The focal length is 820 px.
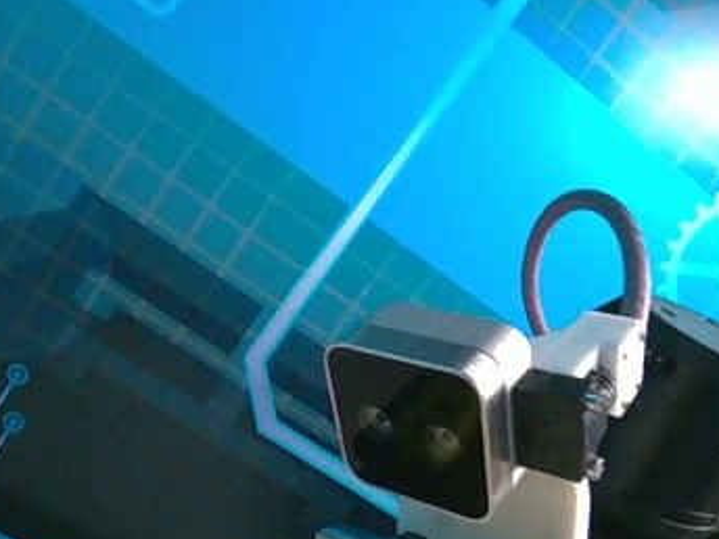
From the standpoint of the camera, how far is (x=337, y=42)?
2.152 feet

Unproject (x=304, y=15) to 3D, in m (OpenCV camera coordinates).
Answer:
(-0.042, -0.194, 0.651)

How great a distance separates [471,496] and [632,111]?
0.57 metres

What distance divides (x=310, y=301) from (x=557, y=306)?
0.702ft

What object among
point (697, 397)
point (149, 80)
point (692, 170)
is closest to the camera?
point (697, 397)

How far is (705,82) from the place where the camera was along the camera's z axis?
2.246ft

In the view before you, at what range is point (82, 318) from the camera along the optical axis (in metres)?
0.68

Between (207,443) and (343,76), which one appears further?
(207,443)

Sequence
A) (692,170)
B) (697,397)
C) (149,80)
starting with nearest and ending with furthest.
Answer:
(697,397)
(149,80)
(692,170)

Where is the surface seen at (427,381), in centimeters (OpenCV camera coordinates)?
(1.5, 2.4, 17.2)

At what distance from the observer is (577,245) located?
0.70 meters

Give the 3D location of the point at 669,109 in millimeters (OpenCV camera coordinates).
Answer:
(258, -132, 686)

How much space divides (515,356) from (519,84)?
0.54 metres

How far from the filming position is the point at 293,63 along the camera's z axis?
65.6cm

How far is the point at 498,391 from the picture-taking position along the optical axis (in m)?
0.17

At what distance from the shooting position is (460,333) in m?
0.18

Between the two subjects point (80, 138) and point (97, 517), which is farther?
point (97, 517)

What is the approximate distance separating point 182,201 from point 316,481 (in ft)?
0.88

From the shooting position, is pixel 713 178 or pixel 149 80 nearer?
pixel 149 80

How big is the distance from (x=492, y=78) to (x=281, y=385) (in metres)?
0.31

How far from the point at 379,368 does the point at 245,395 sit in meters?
0.54

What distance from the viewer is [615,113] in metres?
0.68

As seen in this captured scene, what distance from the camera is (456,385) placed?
0.552ft
